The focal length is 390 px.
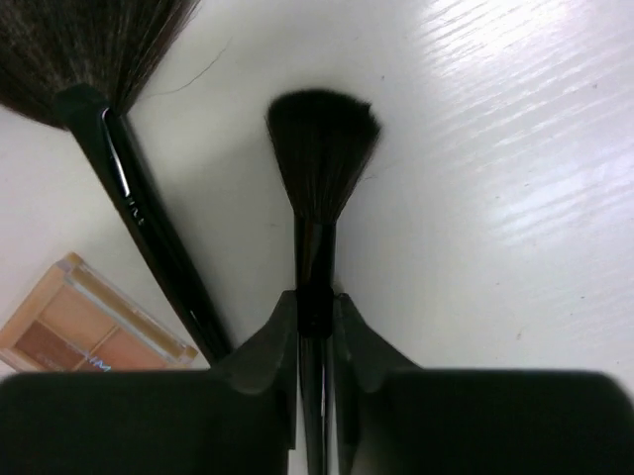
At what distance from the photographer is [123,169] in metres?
0.127

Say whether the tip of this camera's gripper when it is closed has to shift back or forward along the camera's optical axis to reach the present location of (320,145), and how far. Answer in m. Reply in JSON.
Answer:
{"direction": "back", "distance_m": 0.029}

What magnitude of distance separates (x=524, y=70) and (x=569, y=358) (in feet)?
0.358

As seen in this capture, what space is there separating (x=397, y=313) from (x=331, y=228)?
0.045 meters

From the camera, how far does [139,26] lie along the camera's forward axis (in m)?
0.112

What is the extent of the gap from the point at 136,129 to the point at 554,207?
0.140 meters

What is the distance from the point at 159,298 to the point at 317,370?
70 millimetres

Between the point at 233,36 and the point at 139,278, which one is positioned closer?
the point at 233,36

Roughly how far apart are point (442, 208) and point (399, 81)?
4.3 centimetres

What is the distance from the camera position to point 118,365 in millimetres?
173

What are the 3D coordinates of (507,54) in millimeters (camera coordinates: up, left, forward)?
(53, -51, 108)

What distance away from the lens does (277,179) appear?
131 millimetres

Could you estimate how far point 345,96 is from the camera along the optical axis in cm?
11.7

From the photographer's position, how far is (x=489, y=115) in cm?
11.5

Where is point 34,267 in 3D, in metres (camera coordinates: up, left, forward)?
(-0.010, 0.119, 0.158)

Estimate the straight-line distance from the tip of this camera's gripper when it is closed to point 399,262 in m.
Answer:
0.034

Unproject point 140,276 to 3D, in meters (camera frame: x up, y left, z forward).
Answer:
(-0.014, 0.073, 0.155)

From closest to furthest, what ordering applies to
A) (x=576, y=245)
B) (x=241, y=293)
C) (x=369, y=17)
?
(x=369, y=17), (x=576, y=245), (x=241, y=293)

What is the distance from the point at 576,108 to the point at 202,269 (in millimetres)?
135

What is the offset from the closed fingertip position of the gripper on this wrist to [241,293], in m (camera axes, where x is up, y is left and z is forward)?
(0.002, 0.030, 0.004)

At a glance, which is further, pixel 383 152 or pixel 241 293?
pixel 241 293

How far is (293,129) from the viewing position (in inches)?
4.74

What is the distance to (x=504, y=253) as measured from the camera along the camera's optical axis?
0.439 feet

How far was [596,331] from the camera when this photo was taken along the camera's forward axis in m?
0.143

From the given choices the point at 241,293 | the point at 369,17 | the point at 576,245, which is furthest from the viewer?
the point at 241,293

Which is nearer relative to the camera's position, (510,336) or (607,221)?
(607,221)

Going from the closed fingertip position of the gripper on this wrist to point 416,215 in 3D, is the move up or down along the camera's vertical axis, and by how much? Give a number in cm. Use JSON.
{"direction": "up", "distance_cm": 3.1}
